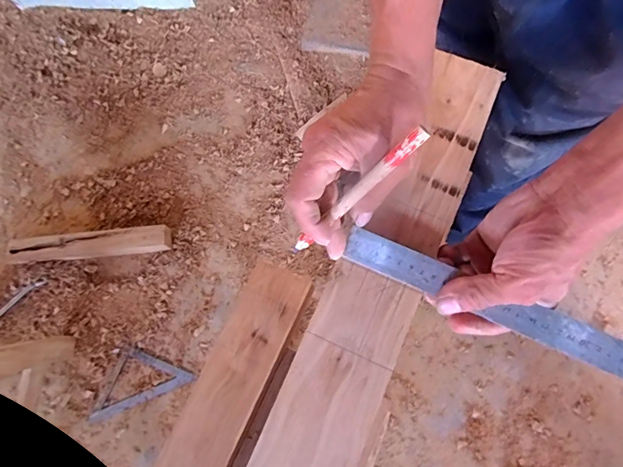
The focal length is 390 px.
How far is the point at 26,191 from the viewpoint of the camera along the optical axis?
46.01 inches

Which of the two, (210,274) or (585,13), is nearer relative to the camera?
(585,13)

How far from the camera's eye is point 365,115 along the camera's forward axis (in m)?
0.28

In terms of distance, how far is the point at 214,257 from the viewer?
110.8cm

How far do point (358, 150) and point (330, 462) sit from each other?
0.23 m

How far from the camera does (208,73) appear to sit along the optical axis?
1273 mm

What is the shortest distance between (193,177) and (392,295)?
0.97 metres

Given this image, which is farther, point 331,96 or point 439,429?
point 331,96

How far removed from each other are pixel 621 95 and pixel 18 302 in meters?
1.35

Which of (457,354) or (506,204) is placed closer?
(506,204)

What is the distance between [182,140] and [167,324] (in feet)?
1.82

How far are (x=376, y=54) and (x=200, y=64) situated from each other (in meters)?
1.15

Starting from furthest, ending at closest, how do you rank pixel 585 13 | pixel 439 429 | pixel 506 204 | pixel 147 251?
1. pixel 147 251
2. pixel 439 429
3. pixel 585 13
4. pixel 506 204

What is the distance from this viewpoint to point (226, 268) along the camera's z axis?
1.10 meters

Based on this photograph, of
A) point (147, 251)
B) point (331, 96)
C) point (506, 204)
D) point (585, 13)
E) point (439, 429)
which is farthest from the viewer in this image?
point (331, 96)

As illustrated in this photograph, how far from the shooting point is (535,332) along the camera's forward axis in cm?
31.1

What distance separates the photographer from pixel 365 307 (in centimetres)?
32.8

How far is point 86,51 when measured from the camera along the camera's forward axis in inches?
50.06

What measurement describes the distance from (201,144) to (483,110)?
98.9 centimetres

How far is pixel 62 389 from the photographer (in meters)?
1.02

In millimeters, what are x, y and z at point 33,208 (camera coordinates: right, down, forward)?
(-811, -73, 1150)

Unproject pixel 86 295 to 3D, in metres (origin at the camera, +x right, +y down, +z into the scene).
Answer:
(-0.616, 0.169, 1.080)

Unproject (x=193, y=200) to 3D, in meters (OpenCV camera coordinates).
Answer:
(-0.345, -0.095, 1.157)
